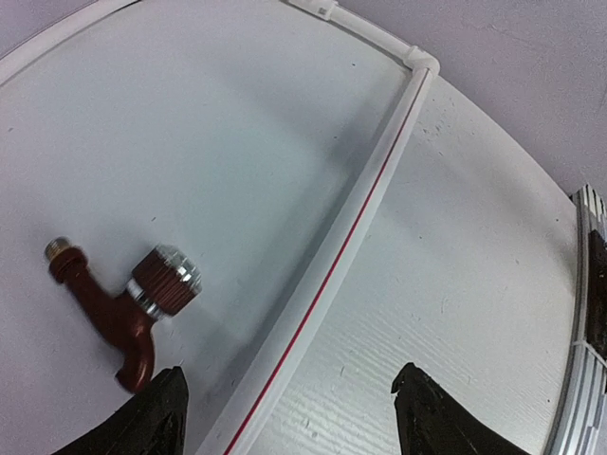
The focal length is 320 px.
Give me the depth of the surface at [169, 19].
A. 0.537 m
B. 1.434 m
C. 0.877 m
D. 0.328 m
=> D
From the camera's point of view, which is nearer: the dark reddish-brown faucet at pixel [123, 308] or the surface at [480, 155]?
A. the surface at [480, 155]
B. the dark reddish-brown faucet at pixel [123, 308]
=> B
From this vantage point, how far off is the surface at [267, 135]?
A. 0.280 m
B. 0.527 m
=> A
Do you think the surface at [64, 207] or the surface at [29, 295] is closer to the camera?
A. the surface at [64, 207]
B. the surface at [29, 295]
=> B
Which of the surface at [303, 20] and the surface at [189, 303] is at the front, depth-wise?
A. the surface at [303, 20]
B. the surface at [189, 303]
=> B
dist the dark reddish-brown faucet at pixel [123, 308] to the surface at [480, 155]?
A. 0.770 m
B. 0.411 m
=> B
